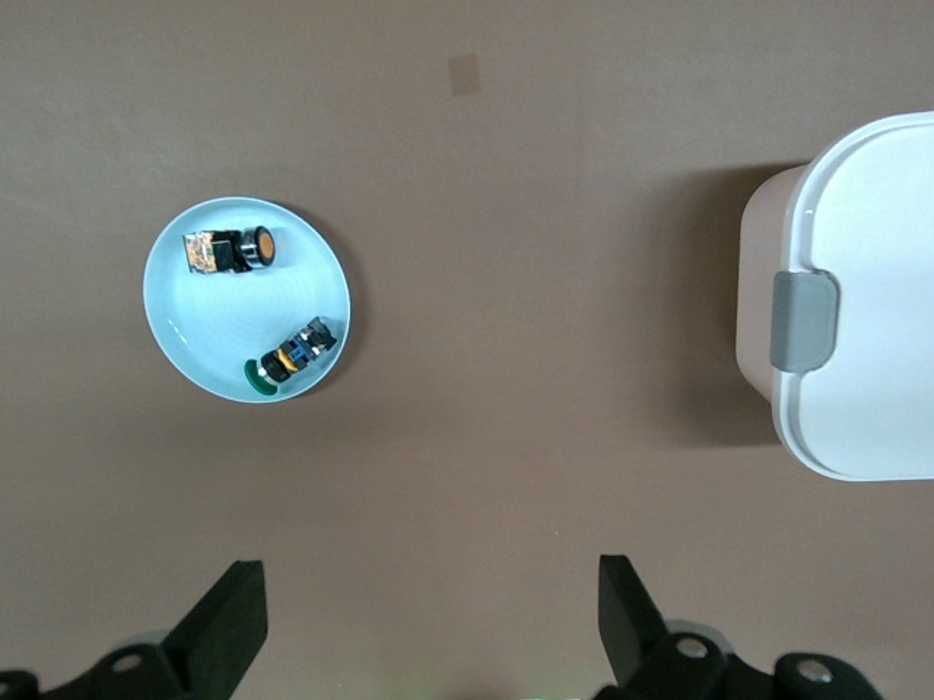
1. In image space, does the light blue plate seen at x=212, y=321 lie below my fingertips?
no
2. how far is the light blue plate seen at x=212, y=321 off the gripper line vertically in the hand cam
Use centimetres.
up 6.3 centimetres
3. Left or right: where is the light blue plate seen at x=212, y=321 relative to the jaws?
left
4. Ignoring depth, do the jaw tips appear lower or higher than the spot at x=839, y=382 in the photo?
lower
